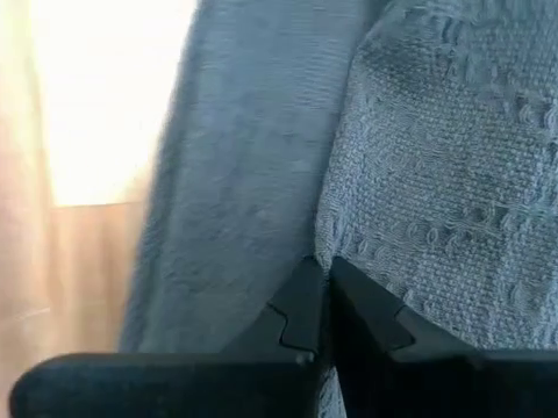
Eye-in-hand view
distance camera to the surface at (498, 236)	11.2cm
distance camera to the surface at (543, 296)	11.3cm
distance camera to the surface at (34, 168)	9.6cm
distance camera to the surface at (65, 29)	9.9cm
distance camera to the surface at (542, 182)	11.3cm
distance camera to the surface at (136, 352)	9.8cm
